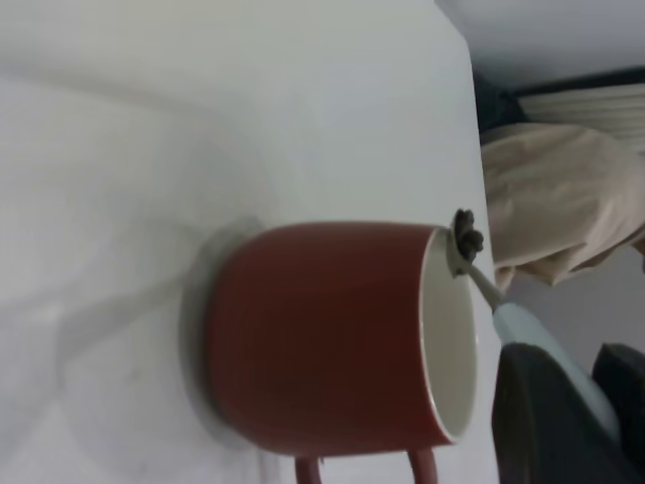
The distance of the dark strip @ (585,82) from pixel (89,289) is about 115.6cm.
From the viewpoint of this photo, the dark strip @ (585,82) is 115.4cm away.
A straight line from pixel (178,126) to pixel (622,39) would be 89.1cm long.
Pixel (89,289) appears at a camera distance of 18.7cm.
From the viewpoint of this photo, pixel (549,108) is 117.8cm away.
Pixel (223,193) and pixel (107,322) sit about 8.2cm from each other.
